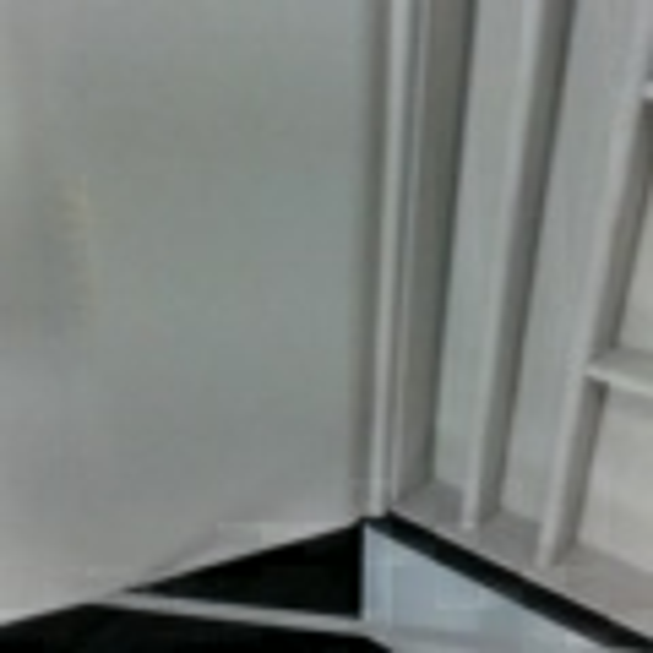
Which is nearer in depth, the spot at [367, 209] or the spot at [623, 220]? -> the spot at [623, 220]
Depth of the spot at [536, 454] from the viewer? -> 28.8 cm
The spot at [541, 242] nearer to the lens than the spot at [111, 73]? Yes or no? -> no
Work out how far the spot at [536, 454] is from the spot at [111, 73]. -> 18.1 cm
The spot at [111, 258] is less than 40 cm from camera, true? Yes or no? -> yes
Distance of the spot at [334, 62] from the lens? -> 24.2 cm
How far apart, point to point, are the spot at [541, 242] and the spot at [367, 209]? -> 5.7 cm
